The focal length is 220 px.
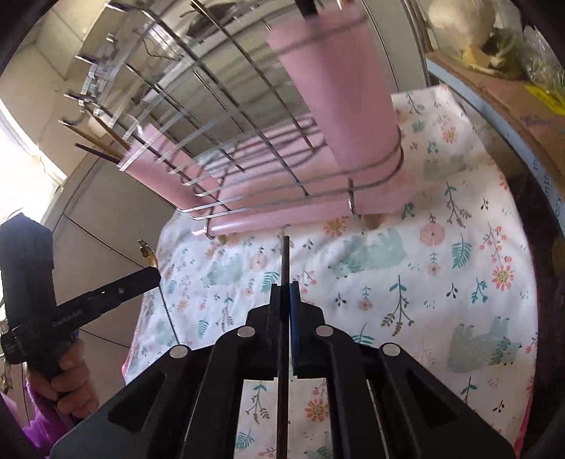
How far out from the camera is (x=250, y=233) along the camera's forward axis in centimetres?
25.4

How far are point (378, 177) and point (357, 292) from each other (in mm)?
90

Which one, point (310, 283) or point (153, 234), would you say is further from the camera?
point (153, 234)

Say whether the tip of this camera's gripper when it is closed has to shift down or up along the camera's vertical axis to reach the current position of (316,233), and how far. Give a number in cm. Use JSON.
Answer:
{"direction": "up", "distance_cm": 3.6}

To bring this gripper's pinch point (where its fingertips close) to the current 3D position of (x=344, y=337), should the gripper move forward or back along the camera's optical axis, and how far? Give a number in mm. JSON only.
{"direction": "back", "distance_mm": 57}

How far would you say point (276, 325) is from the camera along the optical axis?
0.263 ft

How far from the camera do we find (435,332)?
0.372 ft

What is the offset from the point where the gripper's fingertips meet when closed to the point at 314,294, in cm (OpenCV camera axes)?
(2.4, 1.6, 4.9)

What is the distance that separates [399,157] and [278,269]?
0.149m

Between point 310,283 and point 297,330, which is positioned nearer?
point 297,330

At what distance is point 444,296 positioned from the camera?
4.76 inches

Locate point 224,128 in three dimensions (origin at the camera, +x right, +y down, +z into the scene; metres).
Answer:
(-0.307, -0.539, 1.004)

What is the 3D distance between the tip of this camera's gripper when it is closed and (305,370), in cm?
6.7

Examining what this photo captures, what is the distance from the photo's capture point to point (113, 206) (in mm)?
701

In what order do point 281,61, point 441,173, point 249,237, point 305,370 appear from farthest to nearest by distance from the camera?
point 249,237, point 441,173, point 281,61, point 305,370

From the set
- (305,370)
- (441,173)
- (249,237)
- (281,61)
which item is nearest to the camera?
(305,370)

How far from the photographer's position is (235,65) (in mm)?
709

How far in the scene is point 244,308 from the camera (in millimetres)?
209

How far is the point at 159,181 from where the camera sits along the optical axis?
208 mm

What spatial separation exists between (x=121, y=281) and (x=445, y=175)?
0.298m

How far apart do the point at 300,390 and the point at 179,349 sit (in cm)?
12.5

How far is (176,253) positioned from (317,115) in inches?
11.94

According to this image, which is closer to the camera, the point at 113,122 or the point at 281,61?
the point at 281,61

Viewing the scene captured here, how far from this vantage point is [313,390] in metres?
0.135

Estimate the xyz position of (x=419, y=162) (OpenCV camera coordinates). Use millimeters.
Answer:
(137, -71, 181)

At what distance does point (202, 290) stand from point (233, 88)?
92.4 centimetres

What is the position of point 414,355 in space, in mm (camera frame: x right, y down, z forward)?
(91, 86, 113)
